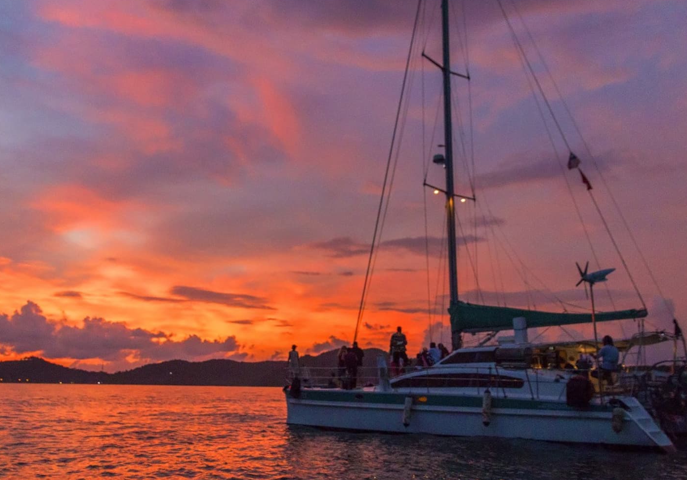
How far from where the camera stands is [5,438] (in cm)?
2496

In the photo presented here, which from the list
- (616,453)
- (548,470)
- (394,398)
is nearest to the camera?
(548,470)

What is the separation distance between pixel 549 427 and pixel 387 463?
5.78 meters

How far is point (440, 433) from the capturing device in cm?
2085

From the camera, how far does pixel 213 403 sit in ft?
231

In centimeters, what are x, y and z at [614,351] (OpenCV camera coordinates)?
(823, 342, 1932)

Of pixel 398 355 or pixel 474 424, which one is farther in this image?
pixel 398 355

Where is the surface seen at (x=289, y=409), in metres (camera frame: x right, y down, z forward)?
(-2.32, 7.16, 25.79)

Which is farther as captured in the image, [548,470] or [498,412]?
[498,412]

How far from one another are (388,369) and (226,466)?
7576 millimetres

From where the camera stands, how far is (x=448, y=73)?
2584 centimetres

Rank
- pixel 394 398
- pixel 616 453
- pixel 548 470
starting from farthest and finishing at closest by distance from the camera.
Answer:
pixel 394 398 → pixel 616 453 → pixel 548 470

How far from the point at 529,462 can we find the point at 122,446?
14651mm

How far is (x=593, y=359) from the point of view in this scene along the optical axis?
24350 millimetres

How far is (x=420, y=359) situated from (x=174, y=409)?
33116 mm

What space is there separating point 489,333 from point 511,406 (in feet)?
12.2

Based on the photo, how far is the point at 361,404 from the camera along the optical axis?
898 inches

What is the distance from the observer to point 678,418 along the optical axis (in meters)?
21.8

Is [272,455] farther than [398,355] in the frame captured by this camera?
No

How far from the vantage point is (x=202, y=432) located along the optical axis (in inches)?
1113

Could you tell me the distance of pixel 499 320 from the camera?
22.0 m

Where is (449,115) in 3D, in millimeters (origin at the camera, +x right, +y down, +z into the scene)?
(4350, -5106, 25290)

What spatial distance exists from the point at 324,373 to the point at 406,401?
848 centimetres
